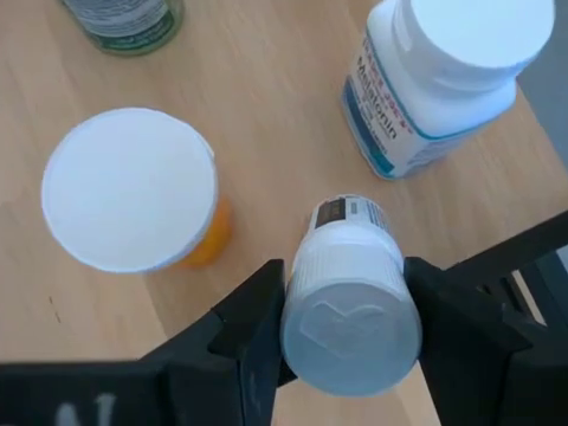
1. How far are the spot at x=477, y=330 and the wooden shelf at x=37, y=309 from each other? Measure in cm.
32.6 cm
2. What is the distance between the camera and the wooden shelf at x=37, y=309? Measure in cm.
29.8 cm
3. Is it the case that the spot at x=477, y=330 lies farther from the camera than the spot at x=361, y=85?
Nope
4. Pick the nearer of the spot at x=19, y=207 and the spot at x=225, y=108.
The spot at x=225, y=108
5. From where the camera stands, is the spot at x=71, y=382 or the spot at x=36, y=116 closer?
The spot at x=71, y=382
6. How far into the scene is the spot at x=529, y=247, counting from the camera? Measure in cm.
13.4 cm
